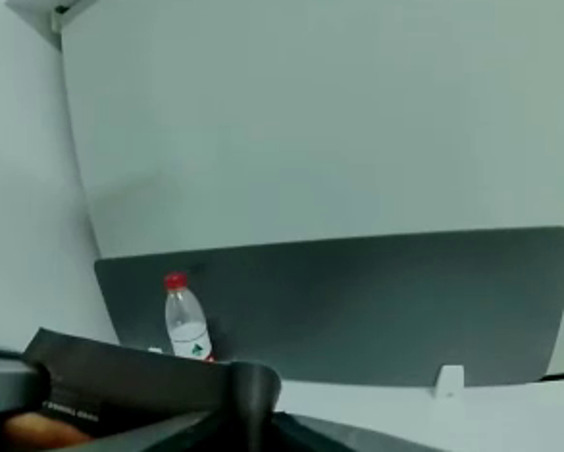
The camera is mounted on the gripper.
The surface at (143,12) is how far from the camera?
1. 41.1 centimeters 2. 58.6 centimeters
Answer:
2
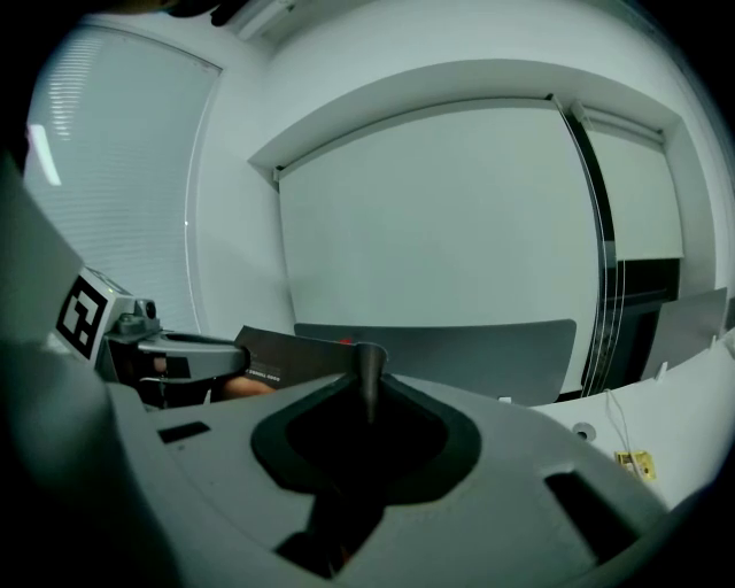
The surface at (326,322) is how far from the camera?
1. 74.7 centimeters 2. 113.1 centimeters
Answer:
1
